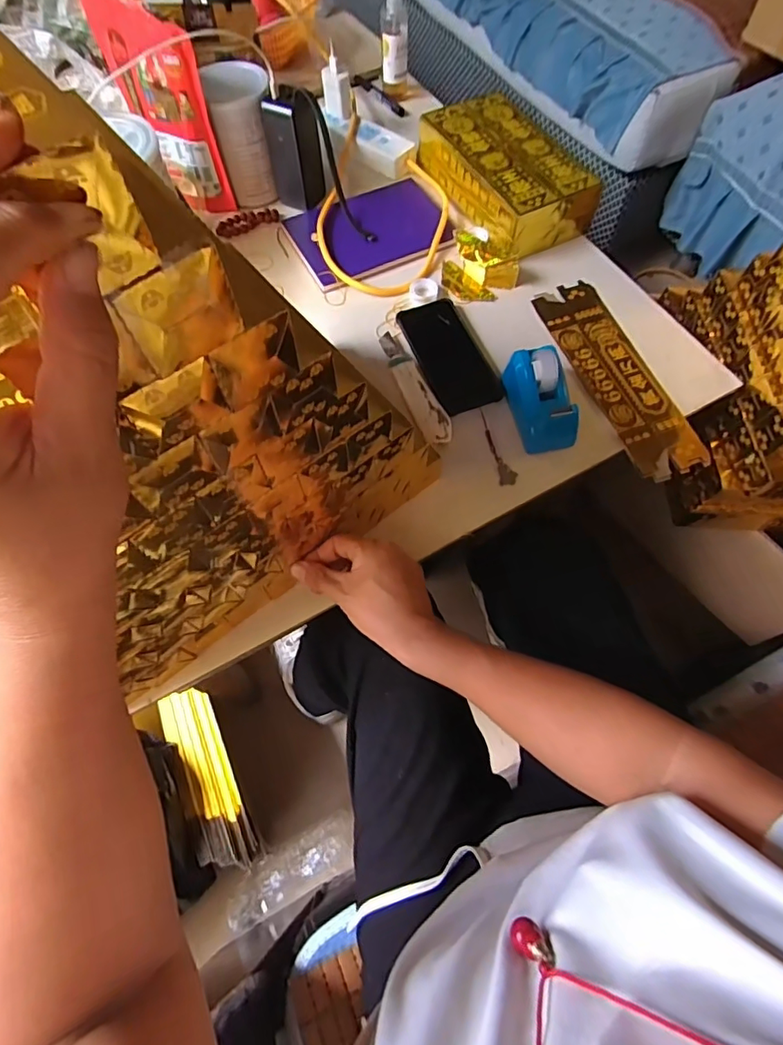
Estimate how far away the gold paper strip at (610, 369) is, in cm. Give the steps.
Edge pixels: (559, 287), (683, 471)
Actual size across the line of sight ≈ 26.6 cm
Apparent size = √((683 − 559)² + (471 − 287)²) = 222 px
Focal length ≈ 500 px
Depth = focal length × actual size ÷ apparent size = 500 × 26.6 ÷ 222 = 59.9 cm
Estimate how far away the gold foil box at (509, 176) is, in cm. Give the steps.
Edge pixels: (431, 111), (576, 237)
Actual size across the line of sight ≈ 27.0 cm
Apparent size = √((576 − 431)² + (237 − 111)²) = 192 px
Depth = focal length × actual size ÷ apparent size = 500 × 27.0 ÷ 192 = 70.3 cm
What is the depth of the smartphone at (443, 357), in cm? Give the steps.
Edge pixels: (423, 304), (479, 408)
Actual size across the line of sight ≈ 14.1 cm
Apparent size = √((479 − 423)² + (408 − 304)²) = 118 px
Depth = focal length × actual size ÷ apparent size = 500 × 14.1 ÷ 118 = 59.7 cm
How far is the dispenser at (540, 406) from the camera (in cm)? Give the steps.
Edge pixels: (523, 349), (558, 450)
Actual size across the line of sight ≈ 11.7 cm
Apparent size = √((558 − 523)² + (450 − 349)²) = 107 px
Depth = focal length × actual size ÷ apparent size = 500 × 11.7 ÷ 107 = 54.7 cm
